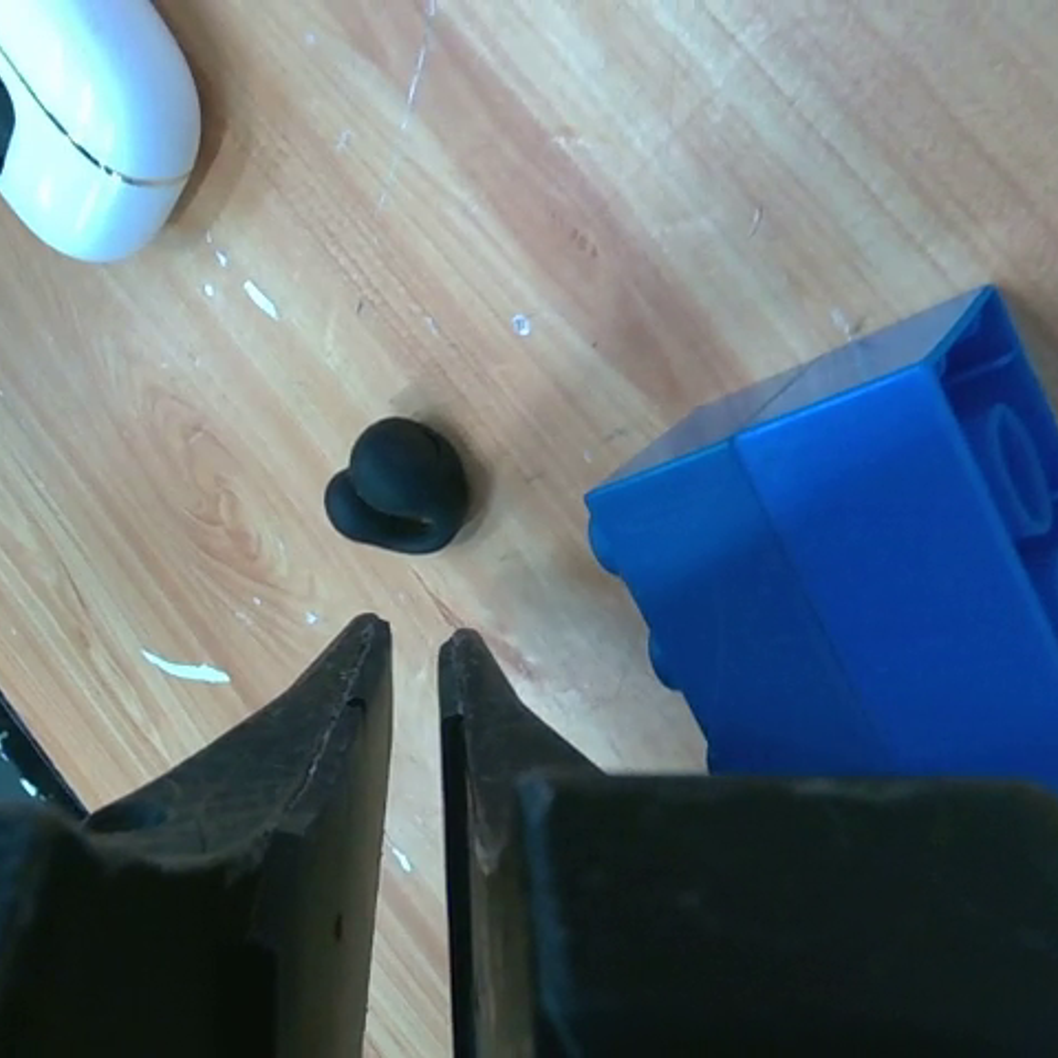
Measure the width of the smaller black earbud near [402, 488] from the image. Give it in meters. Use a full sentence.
To fit around the smaller black earbud near [402, 488], the fingers should spread 0.021 meters.
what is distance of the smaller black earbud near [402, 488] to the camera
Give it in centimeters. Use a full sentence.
From where the picture was taken, the smaller black earbud near [402, 488] is about 14.8 centimeters away.
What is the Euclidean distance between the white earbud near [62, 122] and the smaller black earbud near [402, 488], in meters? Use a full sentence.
The distance of the white earbud near [62, 122] from the smaller black earbud near [402, 488] is about 0.076 meters.
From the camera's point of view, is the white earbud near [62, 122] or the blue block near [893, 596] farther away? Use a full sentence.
Between the blue block near [893, 596] and the white earbud near [62, 122], the object deeper in the scene is the white earbud.
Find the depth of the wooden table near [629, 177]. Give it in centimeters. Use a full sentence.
The range from the camera to the wooden table near [629, 177] is 11.9 centimeters.
